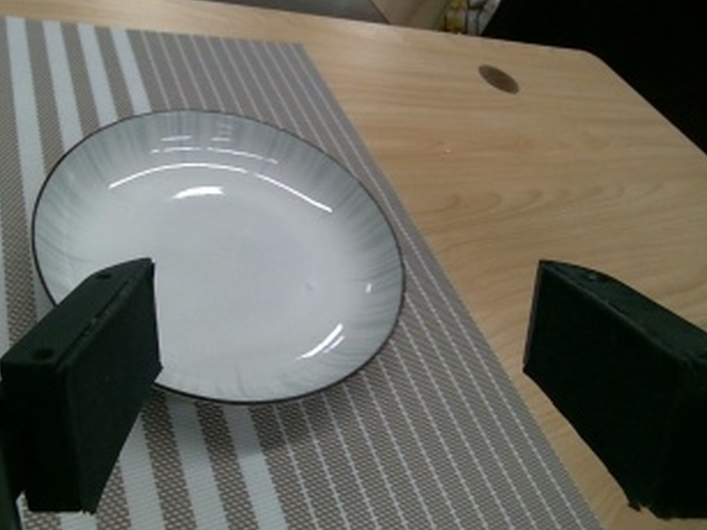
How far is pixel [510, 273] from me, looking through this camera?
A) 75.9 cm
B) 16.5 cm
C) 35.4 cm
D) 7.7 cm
C
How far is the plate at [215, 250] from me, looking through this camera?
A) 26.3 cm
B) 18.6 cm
A
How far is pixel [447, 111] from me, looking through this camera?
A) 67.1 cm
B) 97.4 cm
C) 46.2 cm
C
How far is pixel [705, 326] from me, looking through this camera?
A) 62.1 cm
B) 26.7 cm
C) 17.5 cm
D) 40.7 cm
D
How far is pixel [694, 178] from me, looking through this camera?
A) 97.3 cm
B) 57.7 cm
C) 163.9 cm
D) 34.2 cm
B
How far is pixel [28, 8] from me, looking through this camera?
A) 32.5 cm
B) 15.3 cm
A
